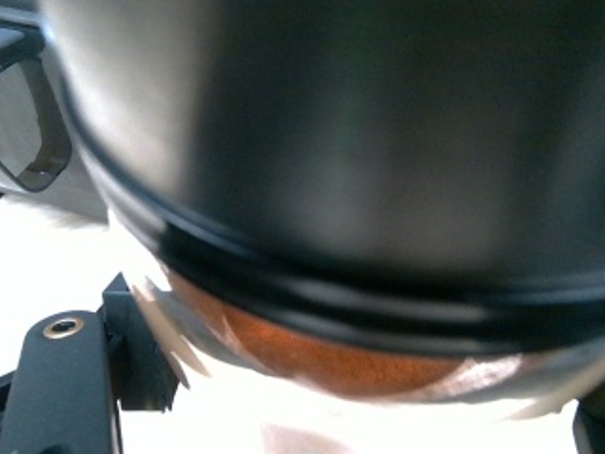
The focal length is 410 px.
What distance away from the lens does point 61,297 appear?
0.20 metres

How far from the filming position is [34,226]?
230 millimetres

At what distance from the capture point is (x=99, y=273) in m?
0.22

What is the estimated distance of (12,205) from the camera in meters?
0.24
